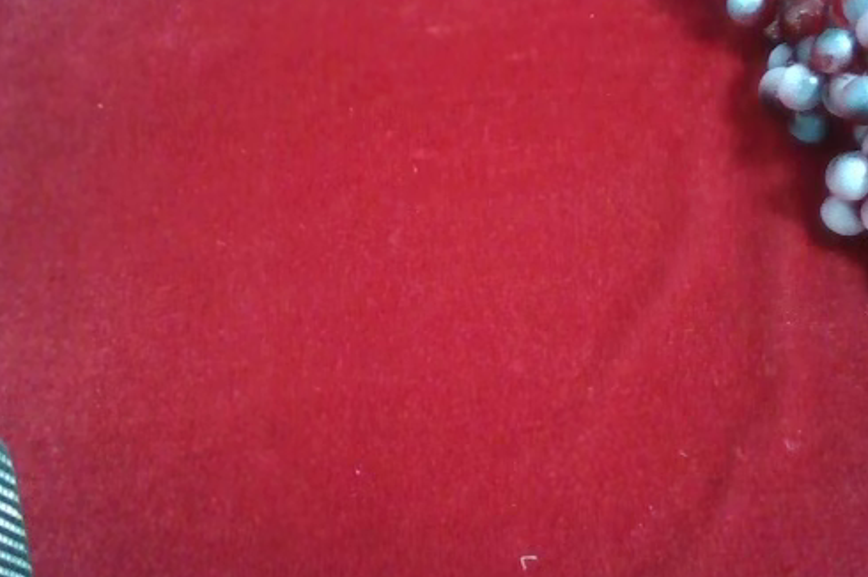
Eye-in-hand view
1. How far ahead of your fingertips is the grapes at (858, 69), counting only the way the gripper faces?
About 31.4 cm along the axis.
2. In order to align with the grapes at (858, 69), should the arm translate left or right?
Right, I think.
